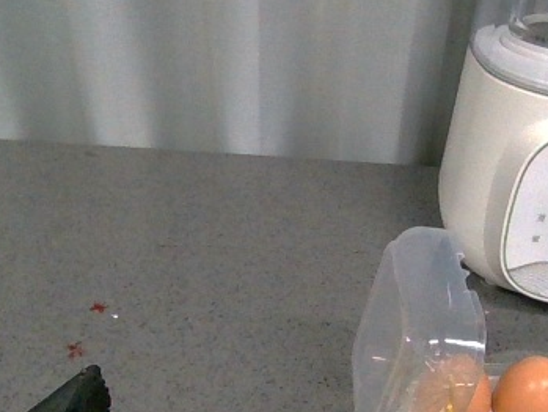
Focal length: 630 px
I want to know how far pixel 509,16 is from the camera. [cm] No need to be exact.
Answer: 49 centimeters.
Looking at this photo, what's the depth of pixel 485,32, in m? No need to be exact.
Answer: 0.49 meters.
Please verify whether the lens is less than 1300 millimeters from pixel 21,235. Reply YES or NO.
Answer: YES.
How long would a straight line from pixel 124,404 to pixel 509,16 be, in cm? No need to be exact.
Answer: 40 centimeters.
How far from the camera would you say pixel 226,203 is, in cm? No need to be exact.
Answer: 61 centimeters.
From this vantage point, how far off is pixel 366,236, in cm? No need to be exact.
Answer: 56 centimeters.
